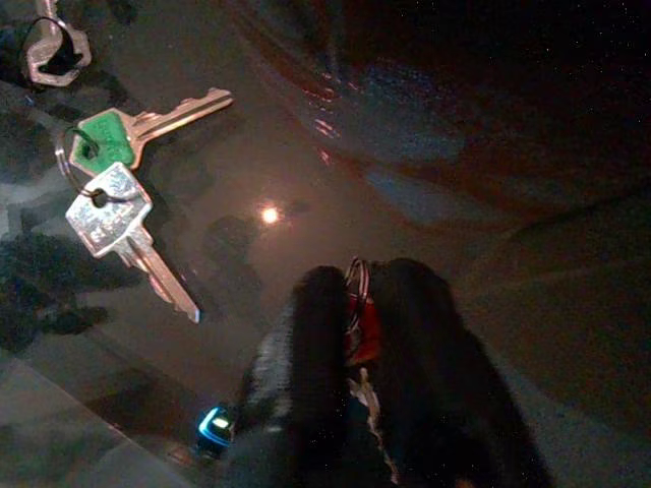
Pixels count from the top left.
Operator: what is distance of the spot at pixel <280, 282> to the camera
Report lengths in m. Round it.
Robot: 0.13 metres
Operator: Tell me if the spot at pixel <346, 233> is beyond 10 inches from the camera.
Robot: no
